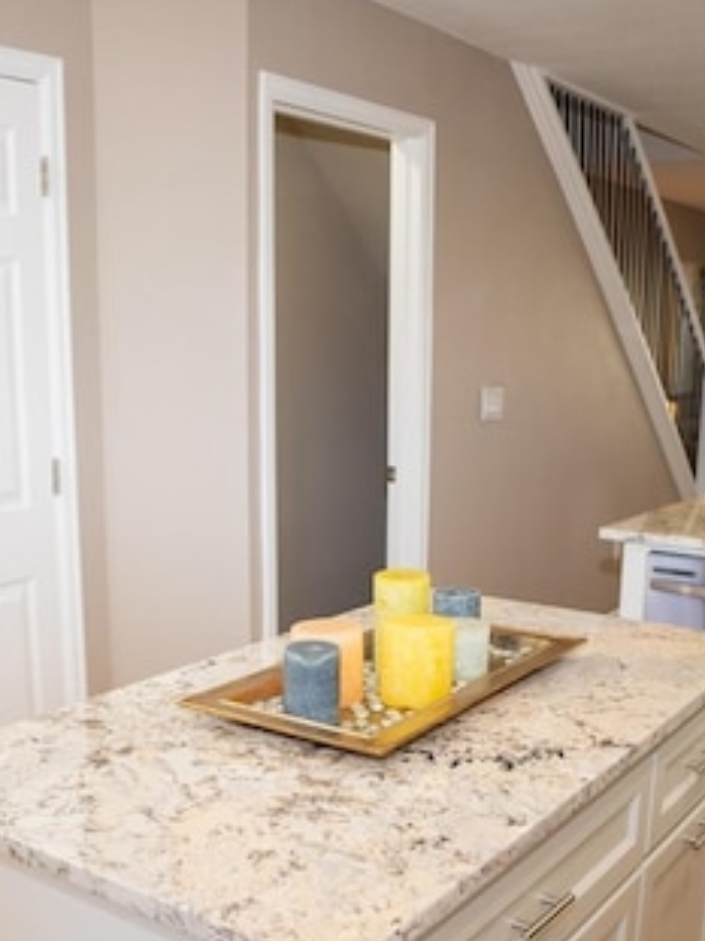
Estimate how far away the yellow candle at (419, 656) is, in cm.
164.8
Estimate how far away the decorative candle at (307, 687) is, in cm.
160.0
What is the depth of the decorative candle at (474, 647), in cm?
179.0
